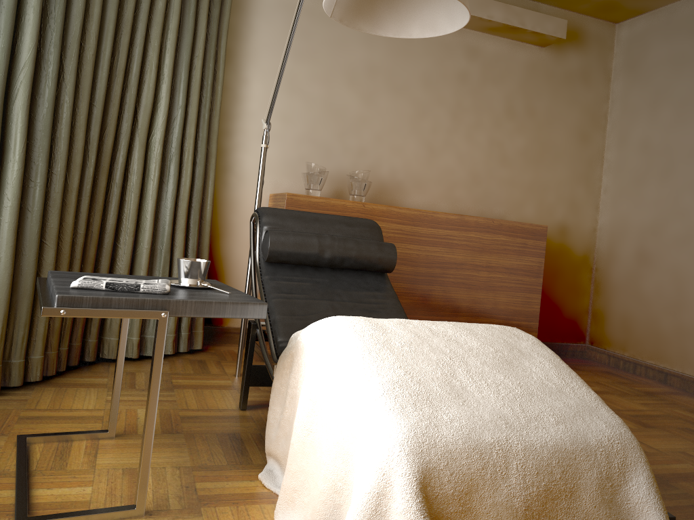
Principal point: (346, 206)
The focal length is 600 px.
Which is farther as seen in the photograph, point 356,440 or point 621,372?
point 621,372

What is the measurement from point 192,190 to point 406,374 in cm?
209

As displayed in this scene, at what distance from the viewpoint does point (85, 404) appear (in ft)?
7.16

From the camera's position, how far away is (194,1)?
9.89 feet

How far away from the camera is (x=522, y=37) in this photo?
4.07m

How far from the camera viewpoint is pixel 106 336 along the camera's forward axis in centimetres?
278

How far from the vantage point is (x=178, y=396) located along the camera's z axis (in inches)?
94.4

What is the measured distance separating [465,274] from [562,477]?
2.35 metres

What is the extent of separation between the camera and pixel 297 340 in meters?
1.70

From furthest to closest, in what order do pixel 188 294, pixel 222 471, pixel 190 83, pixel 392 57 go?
1. pixel 392 57
2. pixel 190 83
3. pixel 222 471
4. pixel 188 294

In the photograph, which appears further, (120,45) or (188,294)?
(120,45)

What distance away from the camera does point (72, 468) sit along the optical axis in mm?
1648

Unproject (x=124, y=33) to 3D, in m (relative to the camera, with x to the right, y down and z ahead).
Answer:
(-0.99, -0.77, 2.65)

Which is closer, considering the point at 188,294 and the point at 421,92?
the point at 188,294

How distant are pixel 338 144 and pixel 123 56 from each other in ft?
4.74

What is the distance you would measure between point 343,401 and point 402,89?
284cm

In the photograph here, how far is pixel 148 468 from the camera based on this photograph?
144 centimetres

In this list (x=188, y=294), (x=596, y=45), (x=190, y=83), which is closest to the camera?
(x=188, y=294)

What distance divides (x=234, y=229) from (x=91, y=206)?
100cm

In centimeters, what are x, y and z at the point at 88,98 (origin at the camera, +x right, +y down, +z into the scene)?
(-107, -45, 247)

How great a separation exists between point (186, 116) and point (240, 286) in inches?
41.5

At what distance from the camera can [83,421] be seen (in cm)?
201

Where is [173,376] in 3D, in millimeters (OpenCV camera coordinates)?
(-779, 762, 2683)
